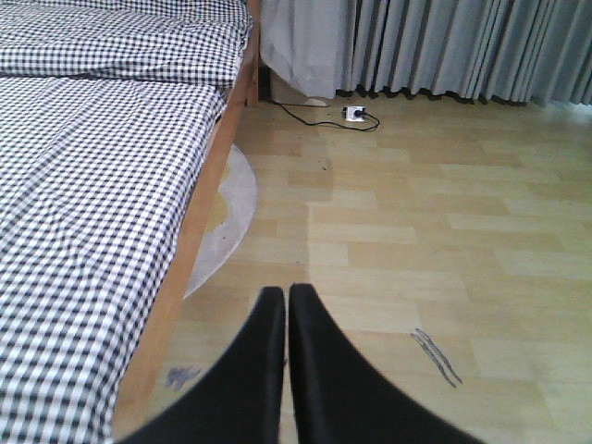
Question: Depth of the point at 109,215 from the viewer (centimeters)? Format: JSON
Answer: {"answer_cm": 84.8}

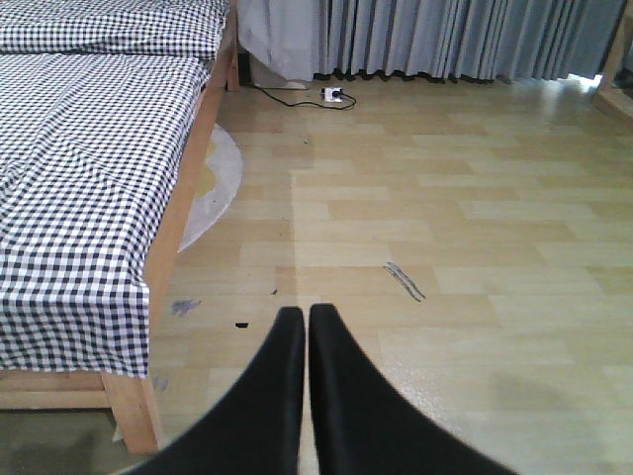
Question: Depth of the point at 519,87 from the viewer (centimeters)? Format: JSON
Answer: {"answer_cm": 298.7}

